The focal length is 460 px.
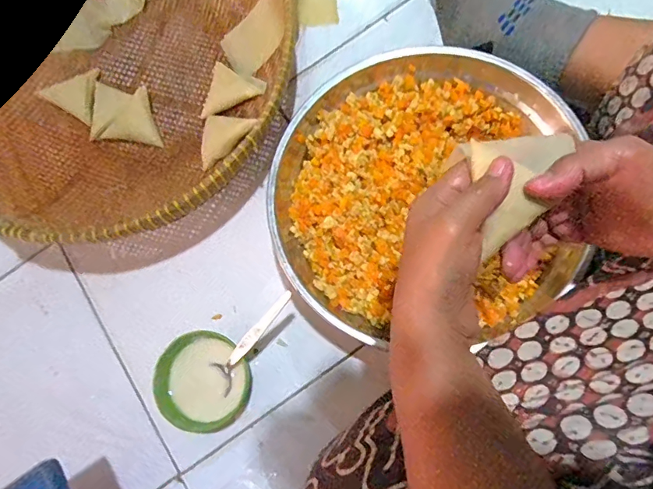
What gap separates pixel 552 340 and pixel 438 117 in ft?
0.775

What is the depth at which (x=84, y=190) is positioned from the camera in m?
0.515

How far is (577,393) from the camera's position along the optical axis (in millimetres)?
288

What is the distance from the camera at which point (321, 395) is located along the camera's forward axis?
456mm

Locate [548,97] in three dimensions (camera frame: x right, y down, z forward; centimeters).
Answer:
(20.7, -13.6, 42.4)

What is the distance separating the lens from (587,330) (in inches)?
12.94

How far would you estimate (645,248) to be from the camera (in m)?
0.290

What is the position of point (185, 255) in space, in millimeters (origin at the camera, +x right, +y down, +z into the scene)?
(-161, 13, 519)

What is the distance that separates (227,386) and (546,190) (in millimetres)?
338

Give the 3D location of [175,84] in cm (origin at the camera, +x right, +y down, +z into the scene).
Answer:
(-18.8, -20.0, 56.9)

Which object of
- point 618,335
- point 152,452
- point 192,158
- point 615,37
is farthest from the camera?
point 192,158

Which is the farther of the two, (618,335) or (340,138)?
(340,138)

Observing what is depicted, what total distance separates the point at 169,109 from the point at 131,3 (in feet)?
0.533

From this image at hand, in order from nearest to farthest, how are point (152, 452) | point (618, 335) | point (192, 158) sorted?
point (618, 335) < point (152, 452) < point (192, 158)

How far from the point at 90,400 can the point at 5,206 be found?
223 mm

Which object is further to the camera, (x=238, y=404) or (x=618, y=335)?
(x=238, y=404)

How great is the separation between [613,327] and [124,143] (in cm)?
53.2

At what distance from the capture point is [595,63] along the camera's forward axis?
0.434 m

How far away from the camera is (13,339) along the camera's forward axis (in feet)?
1.641

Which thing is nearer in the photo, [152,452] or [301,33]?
[152,452]

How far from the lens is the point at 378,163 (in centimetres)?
44.7

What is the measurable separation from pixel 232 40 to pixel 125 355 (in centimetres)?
39.1

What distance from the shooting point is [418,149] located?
44.1 centimetres
